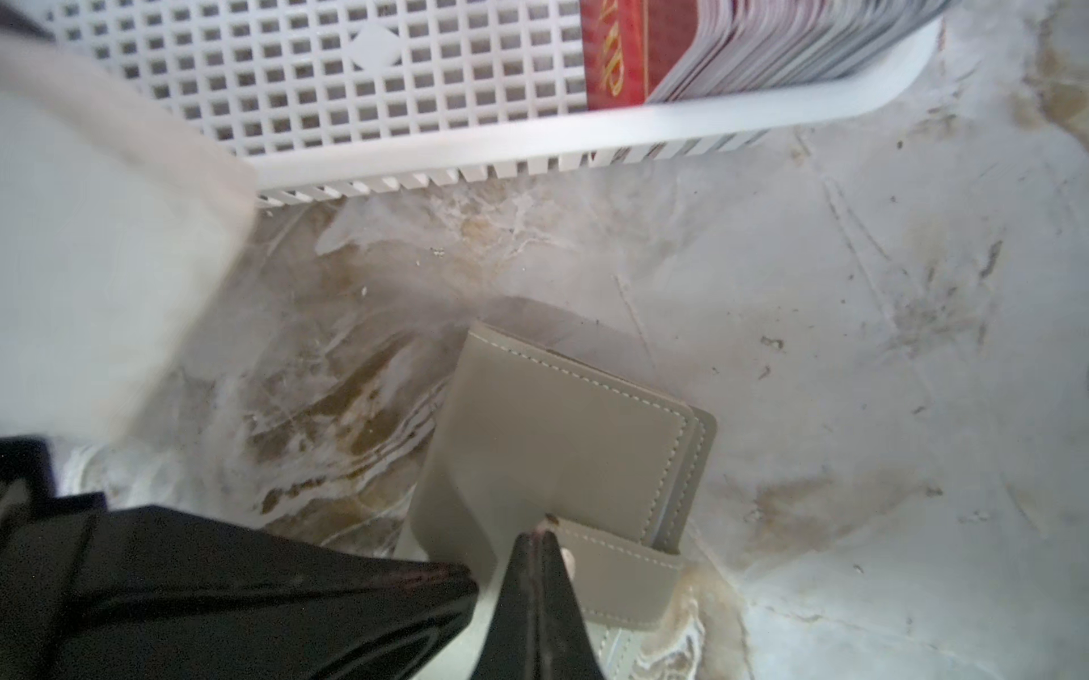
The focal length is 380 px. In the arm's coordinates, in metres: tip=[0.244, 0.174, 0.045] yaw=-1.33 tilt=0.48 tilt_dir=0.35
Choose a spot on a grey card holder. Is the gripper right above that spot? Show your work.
Grey card holder: at (557, 442)
Spot straight below the gripper: (542, 527)
Gap right in the picture ≈ 0.004 m
Gap up in the picture ≈ 0.024 m
Picture right, in the arm's axes = (cos(yaw), sin(yaw)) = (cos(-1.33), sin(-1.33)) = (0.238, -0.971)
Picture up, in the arm's axes = (-sin(yaw), cos(yaw)) = (0.971, 0.238)
Move = gap right × picture right + gap up × picture up = 0.004 × (0.238, -0.971) + 0.024 × (0.971, 0.238) = (0.024, 0.002) m
Target = tip + move = (0.244, 0.174) + (0.024, 0.002) = (0.268, 0.176) m
Distance to move = √(0.024² + 0.002²) = 0.024 m
Lined up (within 0.02 m)? 0.024 ≥ 0.02, so no
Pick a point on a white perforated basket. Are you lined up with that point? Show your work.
White perforated basket: at (474, 107)
Spot straight below the gripper: (542, 527)
Gap right in the picture ≈ -0.024 m
Gap up in the picture ≈ 0.121 m
Picture right, in the arm's axes = (cos(yaw), sin(yaw)) = (cos(-1.33), sin(-1.33)) = (0.238, -0.971)
Picture up, in the arm's axes = (-sin(yaw), cos(yaw)) = (0.971, 0.238)
Move = gap right × picture right + gap up × picture up = -0.024 × (0.238, -0.971) + 0.121 × (0.971, 0.238) = (0.112, 0.052) m
Target = tip + move = (0.244, 0.174) + (0.112, 0.052) = (0.356, 0.226) m
Distance to move = √(0.112² + 0.052²) = 0.123 m
Lined up (within 0.02 m)? 0.123 ≥ 0.02, so no
